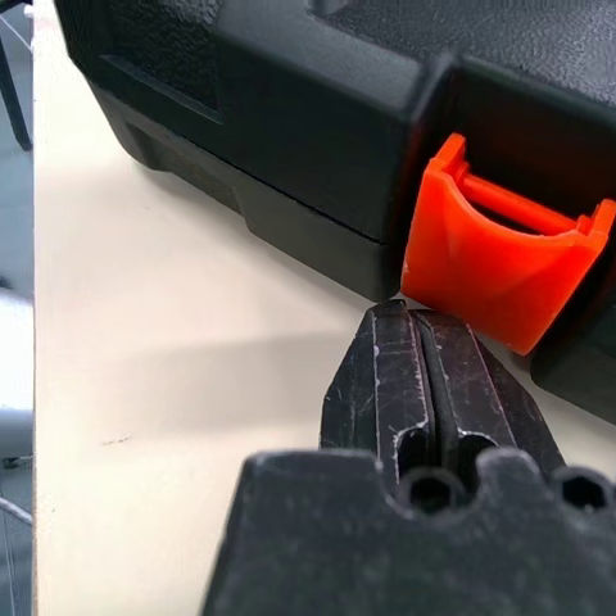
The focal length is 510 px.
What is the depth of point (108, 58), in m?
0.101
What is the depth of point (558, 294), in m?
0.075
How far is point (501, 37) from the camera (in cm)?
7.4
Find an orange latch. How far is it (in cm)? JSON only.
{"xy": [507, 257], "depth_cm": 7.3}
